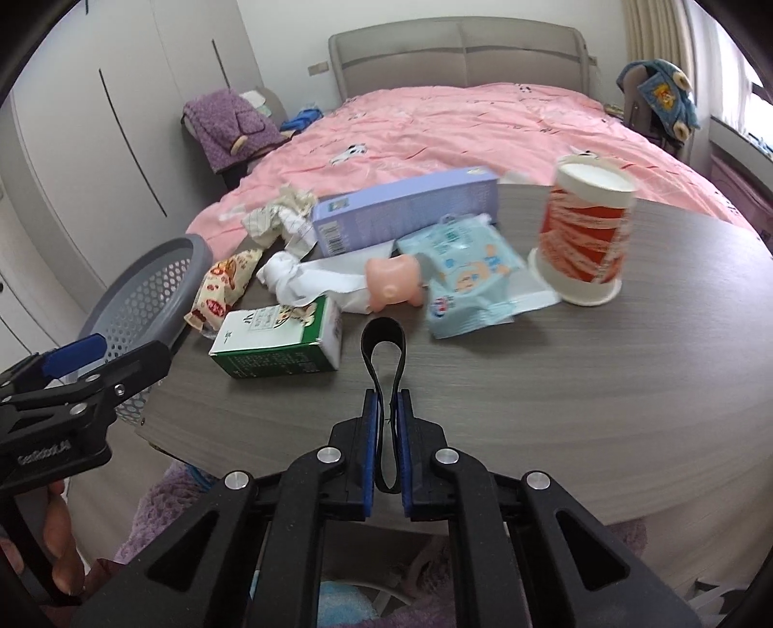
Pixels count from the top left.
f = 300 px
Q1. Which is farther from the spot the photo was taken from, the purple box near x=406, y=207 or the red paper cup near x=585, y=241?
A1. purple box

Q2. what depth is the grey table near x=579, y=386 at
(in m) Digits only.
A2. 0.133

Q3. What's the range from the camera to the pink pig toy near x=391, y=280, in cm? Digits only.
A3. 15.8

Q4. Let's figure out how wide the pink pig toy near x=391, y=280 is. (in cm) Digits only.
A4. 3.2

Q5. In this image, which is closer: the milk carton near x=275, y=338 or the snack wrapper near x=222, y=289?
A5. milk carton

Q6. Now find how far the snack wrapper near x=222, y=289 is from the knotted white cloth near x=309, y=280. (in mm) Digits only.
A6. 73

